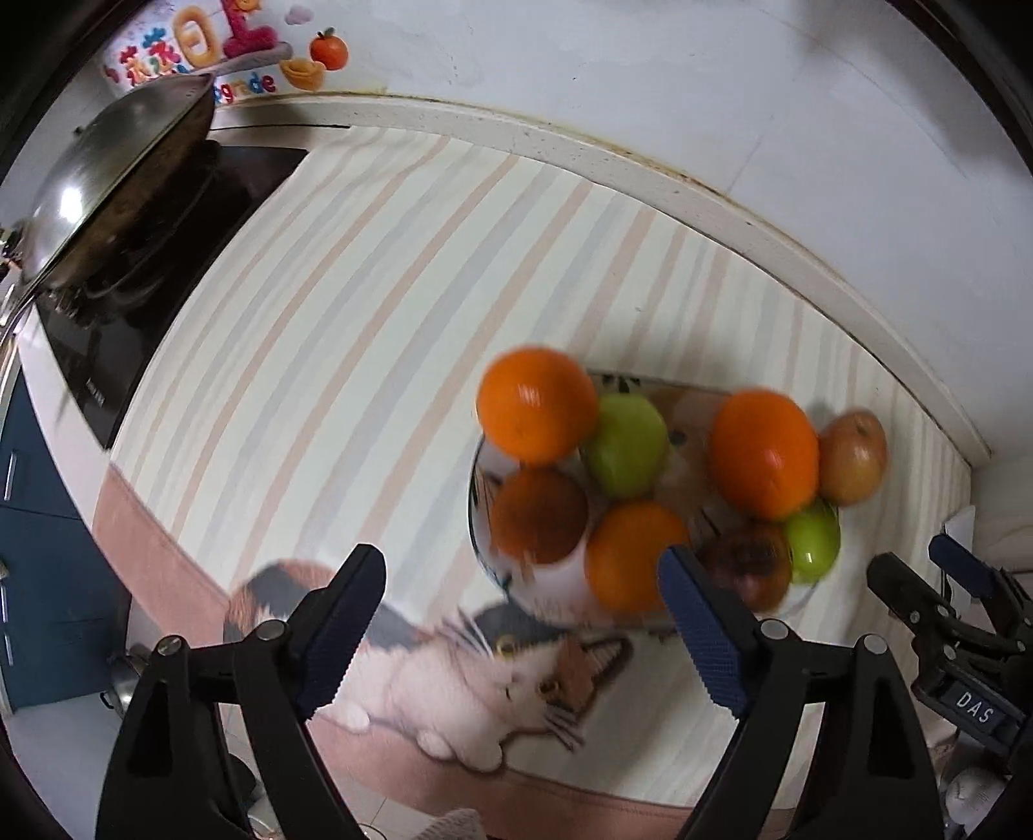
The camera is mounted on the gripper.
Given the fruit plate and the big orange @ (625,546), return the one closer to the camera. The big orange
With the gripper opened to 20 millimeters, will the round orange fruit @ (536,398) fit between the fingers? (Y/N) N
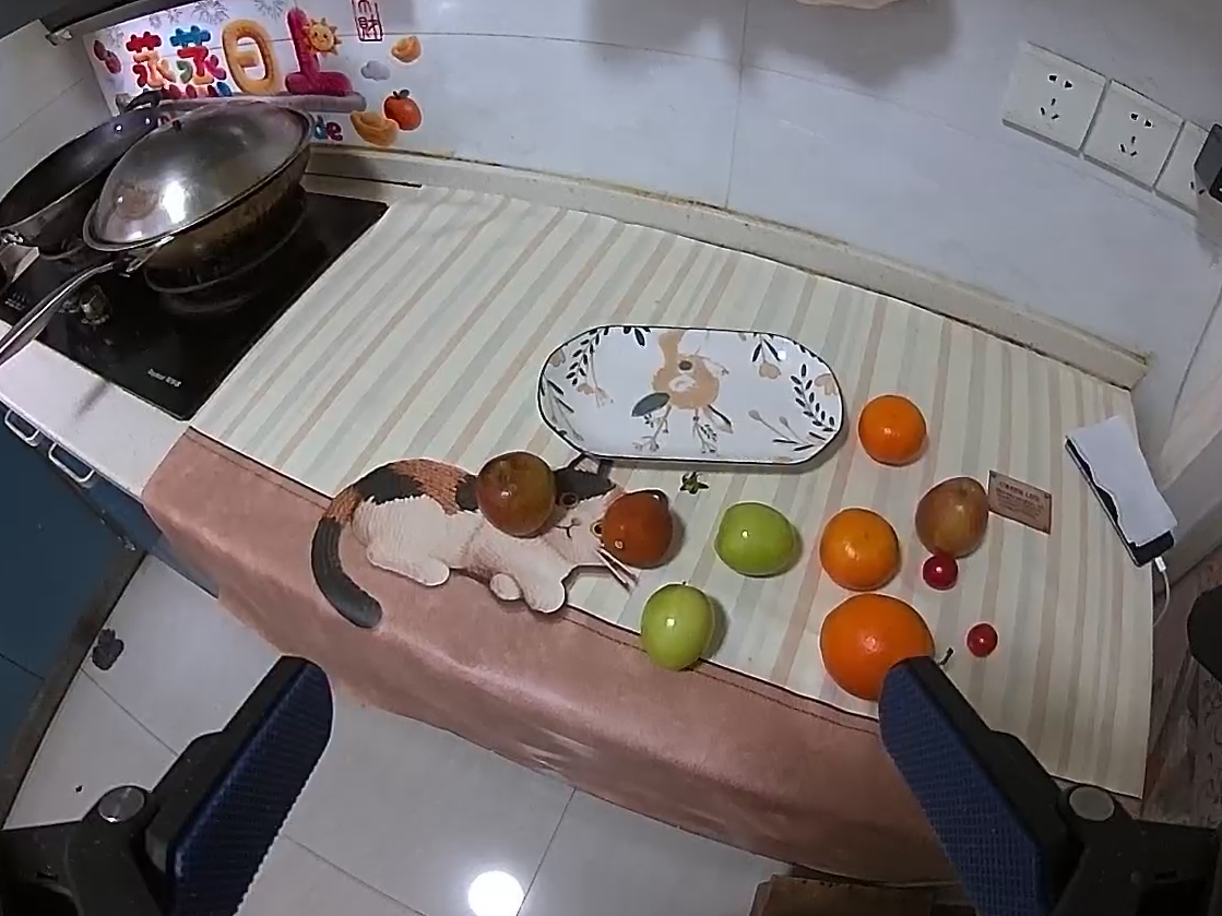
Given the green apple @ (679,618) and the floral plate, return the one closer to the camera. The green apple
With the gripper opened to 20 millimeters, will the green apple @ (679,618) fit between the fingers? (Y/N) N
